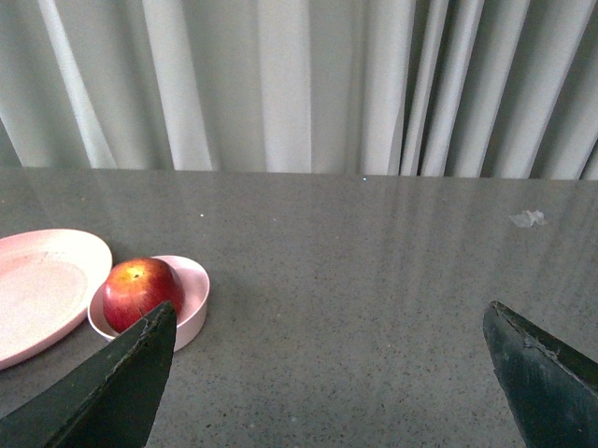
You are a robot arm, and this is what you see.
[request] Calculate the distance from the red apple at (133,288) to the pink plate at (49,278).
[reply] 19.0 cm
